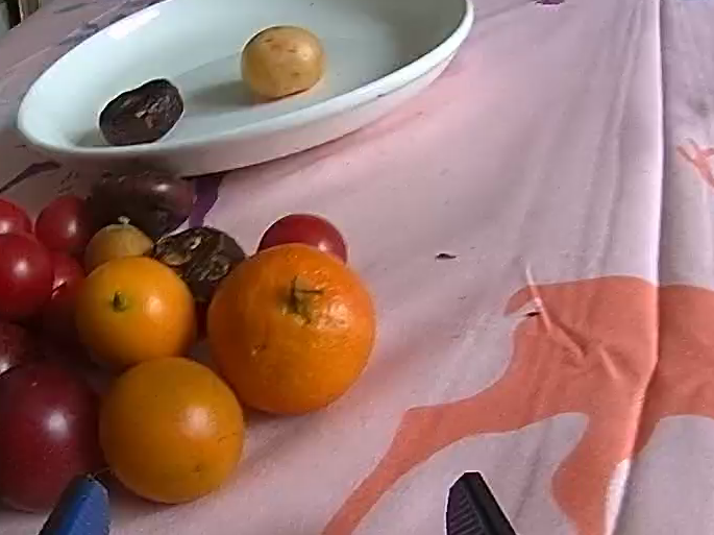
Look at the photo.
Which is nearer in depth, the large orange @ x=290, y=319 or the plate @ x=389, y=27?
The large orange is the nearer one.
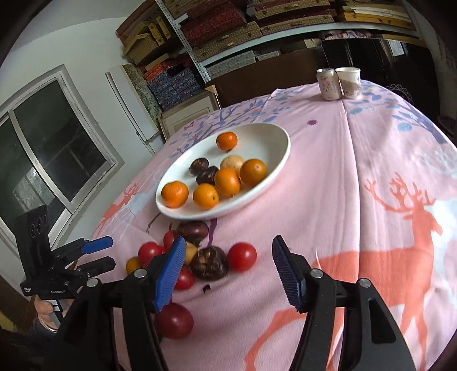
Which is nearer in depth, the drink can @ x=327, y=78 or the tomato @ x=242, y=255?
The tomato is the nearer one.
